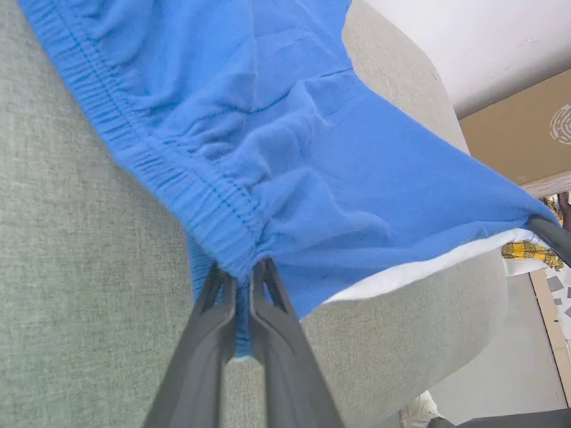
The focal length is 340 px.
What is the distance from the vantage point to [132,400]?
0.124 meters

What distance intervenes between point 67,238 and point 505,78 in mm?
1067

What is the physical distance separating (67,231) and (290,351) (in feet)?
0.320

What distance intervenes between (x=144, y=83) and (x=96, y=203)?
0.178 ft

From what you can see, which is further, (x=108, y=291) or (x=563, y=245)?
(x=563, y=245)

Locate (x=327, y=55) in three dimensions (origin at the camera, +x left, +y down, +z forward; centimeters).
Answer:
(-3.0, -11.5, 24.7)

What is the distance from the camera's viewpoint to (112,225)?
0.129 meters

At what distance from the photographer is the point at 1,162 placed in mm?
107

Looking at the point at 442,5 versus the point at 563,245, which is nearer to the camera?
the point at 563,245

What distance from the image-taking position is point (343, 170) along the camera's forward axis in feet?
0.745

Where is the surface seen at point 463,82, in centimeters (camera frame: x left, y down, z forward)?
(-45.5, -33.9, 90.2)

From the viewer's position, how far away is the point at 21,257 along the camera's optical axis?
10.7cm

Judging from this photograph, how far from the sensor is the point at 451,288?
14.19 inches

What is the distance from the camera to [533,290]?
1.790 meters

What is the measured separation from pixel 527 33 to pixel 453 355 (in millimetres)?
752

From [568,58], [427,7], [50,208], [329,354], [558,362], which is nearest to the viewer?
[50,208]

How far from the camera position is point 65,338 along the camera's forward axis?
112 millimetres

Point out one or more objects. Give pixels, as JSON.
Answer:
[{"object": "gathered elastic waistband", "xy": [174, 187]}]
